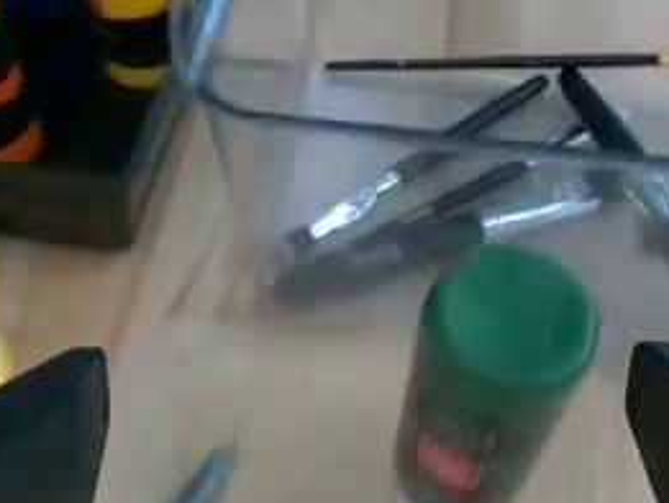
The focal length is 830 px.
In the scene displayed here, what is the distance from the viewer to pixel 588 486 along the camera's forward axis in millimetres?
241

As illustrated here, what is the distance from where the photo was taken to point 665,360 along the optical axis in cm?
10.1

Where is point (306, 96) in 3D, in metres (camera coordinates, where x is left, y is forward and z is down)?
(0.012, 0.337, -0.063)

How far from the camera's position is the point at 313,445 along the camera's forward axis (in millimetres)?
246

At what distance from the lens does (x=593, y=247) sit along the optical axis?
0.227m

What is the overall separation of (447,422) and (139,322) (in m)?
0.133

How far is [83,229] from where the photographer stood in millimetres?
272

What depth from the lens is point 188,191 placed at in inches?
12.01

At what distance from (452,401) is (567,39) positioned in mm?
250

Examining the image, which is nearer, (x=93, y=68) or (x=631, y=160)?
(x=631, y=160)

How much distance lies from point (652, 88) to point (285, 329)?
190 mm

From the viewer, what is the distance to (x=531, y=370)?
15.1cm

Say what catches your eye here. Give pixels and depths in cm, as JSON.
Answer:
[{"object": "pot", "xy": [503, 378], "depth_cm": 15.1}]

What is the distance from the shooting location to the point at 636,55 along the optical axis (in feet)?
1.104

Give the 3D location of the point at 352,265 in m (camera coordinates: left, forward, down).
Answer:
(-0.006, 0.281, 0.005)

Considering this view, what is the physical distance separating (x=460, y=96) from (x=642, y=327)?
127mm

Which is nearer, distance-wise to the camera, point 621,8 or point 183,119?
point 183,119

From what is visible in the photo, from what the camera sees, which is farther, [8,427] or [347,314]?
[347,314]
